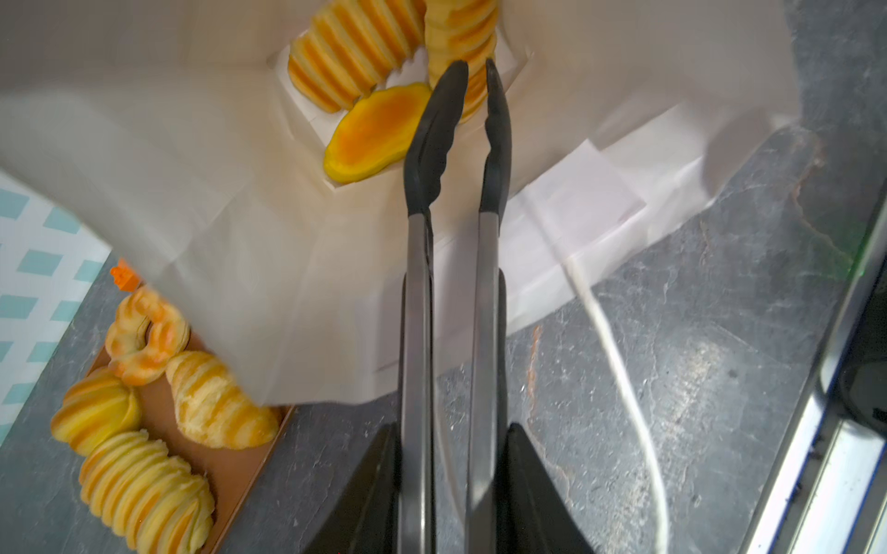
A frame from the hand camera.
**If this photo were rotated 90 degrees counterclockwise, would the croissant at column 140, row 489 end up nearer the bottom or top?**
bottom

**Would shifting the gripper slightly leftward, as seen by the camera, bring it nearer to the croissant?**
yes

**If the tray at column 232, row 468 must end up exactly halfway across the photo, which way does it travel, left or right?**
right

